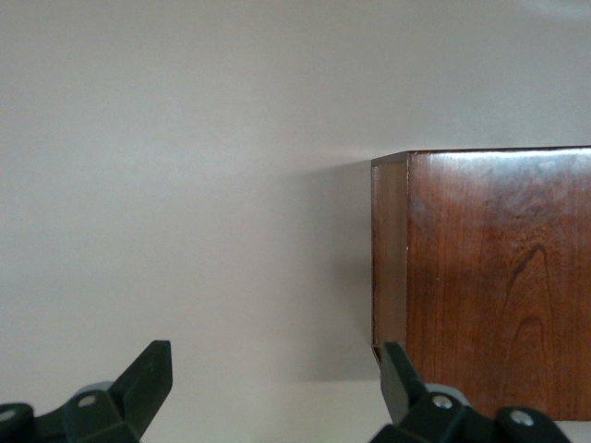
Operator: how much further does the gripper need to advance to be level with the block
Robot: 26 centimetres ahead.
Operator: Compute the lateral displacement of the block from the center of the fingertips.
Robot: Close to 23 centimetres right.
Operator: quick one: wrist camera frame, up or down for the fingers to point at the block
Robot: The answer is up.
